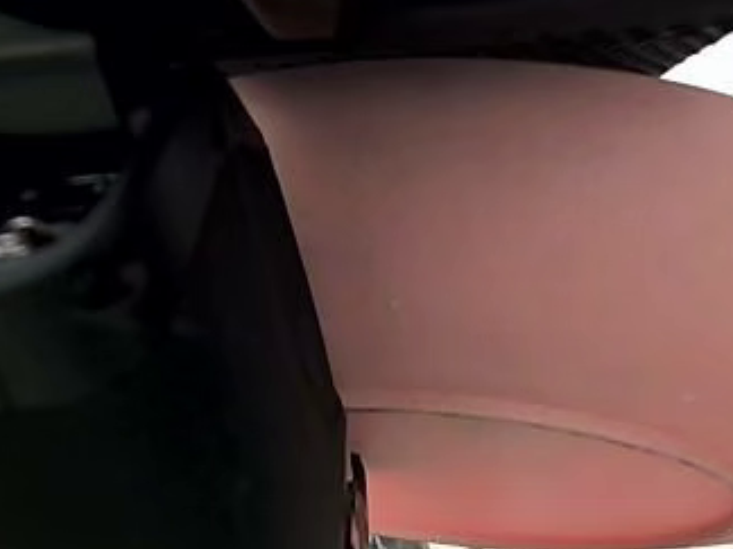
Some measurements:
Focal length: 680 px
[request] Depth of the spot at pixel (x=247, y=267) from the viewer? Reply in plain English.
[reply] Depth: 2.4 inches.
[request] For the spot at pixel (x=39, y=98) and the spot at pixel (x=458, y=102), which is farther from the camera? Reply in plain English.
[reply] The spot at pixel (x=458, y=102) lies farther out.
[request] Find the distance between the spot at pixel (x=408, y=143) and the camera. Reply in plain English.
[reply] Close to 3.2 inches.
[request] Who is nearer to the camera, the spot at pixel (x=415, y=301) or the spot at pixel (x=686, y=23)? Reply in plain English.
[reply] The spot at pixel (x=686, y=23), I think.
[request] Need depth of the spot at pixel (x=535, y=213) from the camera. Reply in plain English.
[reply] 3.2 inches.
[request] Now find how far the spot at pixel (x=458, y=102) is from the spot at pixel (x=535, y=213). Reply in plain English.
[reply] The distance is about 0.6 inches.
